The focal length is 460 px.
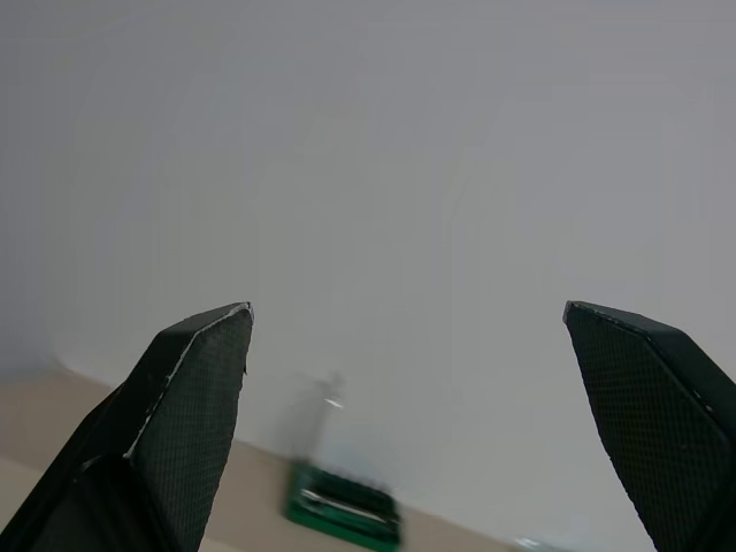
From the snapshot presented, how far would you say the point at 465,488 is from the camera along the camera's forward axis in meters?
0.865

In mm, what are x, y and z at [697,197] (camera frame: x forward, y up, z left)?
(773, 134, -566)

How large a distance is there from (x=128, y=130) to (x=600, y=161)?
814 millimetres

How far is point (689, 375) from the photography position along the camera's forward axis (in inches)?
2.61

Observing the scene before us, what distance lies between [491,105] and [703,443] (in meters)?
0.772

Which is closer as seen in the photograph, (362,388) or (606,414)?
(606,414)

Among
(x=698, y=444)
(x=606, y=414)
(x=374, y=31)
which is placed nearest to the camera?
(x=698, y=444)

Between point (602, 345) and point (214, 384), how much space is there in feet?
0.244

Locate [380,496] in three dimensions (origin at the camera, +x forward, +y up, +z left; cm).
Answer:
(80.7, -39.6, -2.1)

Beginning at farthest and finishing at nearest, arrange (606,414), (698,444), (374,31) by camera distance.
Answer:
(374,31) → (606,414) → (698,444)

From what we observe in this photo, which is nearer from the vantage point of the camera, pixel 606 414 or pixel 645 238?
pixel 606 414

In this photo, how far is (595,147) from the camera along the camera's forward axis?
30.15 inches

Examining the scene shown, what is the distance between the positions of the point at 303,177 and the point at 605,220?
52.3 centimetres

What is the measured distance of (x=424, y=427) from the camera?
83.3 centimetres

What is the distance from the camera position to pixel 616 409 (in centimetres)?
8.4

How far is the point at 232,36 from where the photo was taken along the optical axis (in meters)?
0.747

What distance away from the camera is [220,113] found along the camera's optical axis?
76.4cm

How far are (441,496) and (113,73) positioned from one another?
971 millimetres

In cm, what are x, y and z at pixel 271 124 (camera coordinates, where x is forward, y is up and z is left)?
(76.1, 25.3, 16.2)

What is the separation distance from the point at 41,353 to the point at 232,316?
0.949m

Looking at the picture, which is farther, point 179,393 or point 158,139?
point 158,139

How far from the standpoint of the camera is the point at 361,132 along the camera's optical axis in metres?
0.757

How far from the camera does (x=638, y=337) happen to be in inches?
2.98
